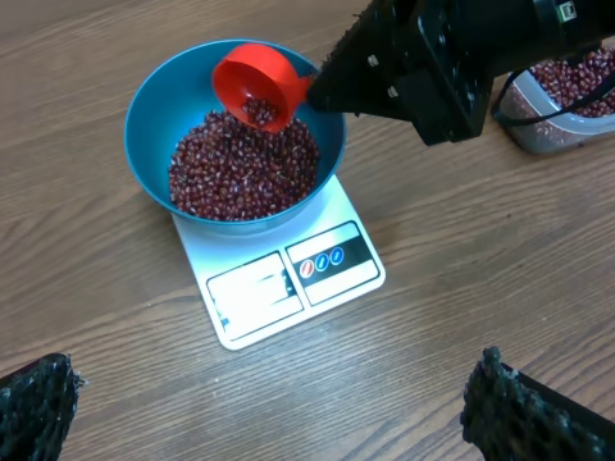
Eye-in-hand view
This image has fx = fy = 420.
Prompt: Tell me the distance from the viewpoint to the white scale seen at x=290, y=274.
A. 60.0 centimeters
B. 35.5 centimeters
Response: B

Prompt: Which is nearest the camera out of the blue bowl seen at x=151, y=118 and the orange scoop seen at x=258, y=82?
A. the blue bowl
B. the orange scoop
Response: B

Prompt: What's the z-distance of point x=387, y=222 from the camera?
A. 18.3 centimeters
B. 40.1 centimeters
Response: B

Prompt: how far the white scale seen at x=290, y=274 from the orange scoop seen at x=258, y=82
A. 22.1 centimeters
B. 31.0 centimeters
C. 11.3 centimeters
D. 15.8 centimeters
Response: D

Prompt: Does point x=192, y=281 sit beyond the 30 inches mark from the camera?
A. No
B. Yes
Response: A

